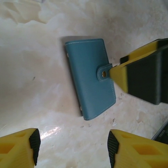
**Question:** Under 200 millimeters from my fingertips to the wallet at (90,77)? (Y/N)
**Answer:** Y.

